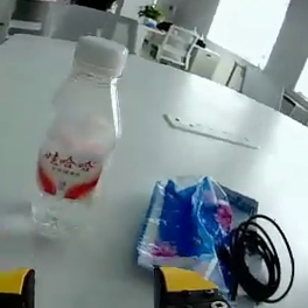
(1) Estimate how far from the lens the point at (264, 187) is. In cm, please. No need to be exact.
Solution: 47
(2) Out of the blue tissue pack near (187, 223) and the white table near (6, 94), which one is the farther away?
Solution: white table
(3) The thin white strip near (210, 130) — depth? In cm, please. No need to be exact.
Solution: 59
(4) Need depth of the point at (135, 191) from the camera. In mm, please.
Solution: 307
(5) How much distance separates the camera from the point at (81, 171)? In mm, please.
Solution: 159
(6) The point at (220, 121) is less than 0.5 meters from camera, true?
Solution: no
